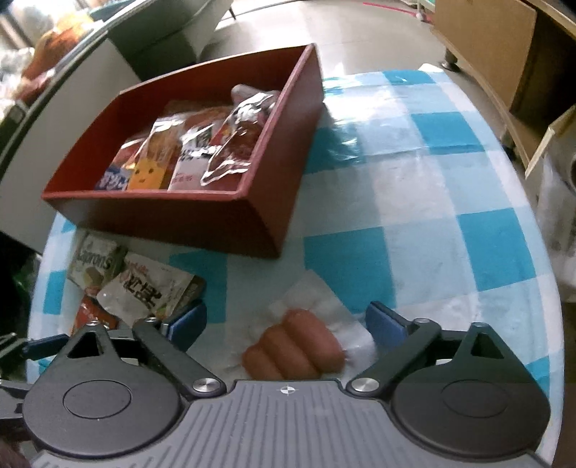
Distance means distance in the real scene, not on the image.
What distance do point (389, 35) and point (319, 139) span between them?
3.070ft

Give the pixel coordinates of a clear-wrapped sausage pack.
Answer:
(293, 351)

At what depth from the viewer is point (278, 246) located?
6.62 inches

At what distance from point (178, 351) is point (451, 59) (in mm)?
922

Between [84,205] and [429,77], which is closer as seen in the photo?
[84,205]

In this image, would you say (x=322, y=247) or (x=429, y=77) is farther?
(x=429, y=77)

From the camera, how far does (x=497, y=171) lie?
0.16 meters

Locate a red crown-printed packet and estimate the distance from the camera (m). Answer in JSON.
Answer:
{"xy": [95, 315], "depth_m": 0.192}

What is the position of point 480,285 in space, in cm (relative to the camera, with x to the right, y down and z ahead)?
(12.3, 2.6, 13.7)

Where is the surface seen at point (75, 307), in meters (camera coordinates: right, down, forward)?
(-0.220, 0.066, 0.210)

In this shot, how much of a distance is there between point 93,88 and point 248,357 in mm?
703

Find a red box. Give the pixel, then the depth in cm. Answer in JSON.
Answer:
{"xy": [179, 219], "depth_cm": 15.8}

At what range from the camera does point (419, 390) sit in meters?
0.05

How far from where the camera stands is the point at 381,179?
18.7cm

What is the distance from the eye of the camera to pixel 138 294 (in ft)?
0.59

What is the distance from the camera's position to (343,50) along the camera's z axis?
28.76 inches

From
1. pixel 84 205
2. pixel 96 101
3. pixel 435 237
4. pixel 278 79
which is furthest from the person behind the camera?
pixel 96 101

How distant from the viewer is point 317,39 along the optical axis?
0.81 meters

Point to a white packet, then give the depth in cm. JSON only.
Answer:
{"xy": [147, 292], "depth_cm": 18.1}

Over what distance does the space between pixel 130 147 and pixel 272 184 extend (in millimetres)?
218

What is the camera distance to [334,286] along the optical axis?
16.4 cm
